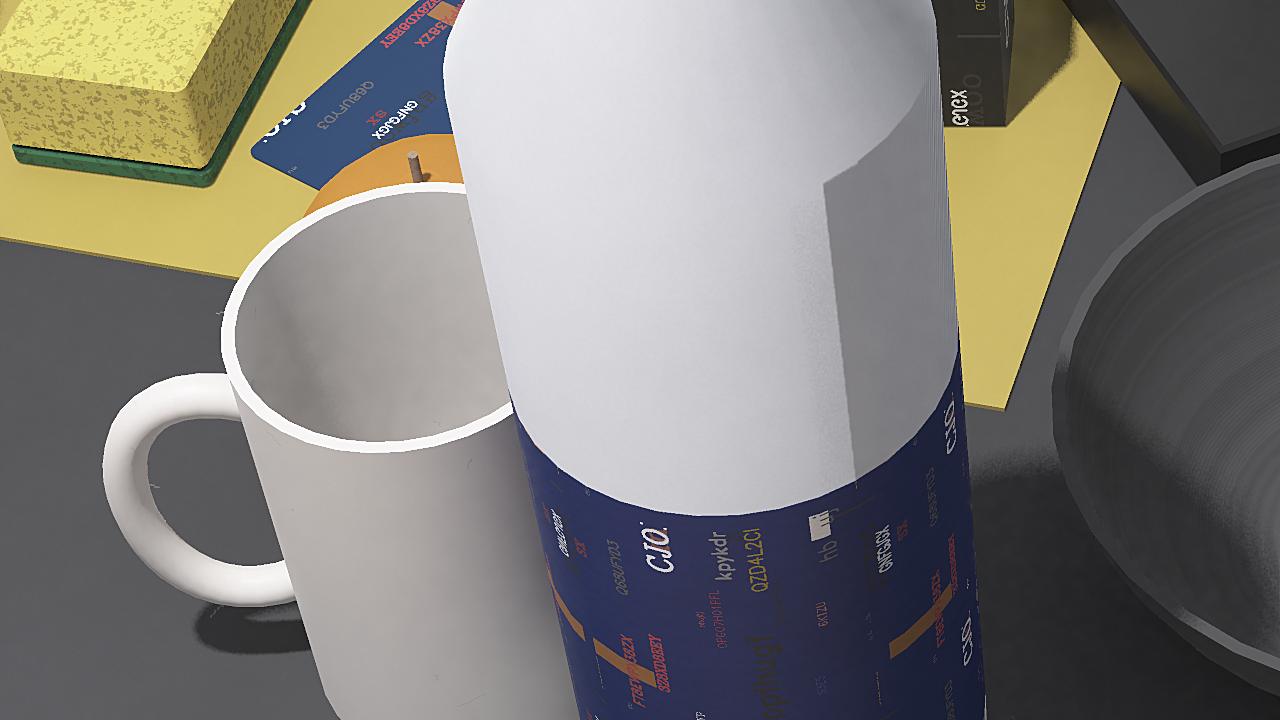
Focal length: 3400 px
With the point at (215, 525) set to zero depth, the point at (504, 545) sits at -115 mm.
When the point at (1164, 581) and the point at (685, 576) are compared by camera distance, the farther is the point at (1164, 581).
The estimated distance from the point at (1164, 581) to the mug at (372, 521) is 184 mm.
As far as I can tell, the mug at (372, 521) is 727 mm from the camera.
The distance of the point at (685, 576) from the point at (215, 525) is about 236 mm.
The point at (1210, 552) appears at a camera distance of 798 mm.
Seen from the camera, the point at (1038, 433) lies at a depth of 840 mm.
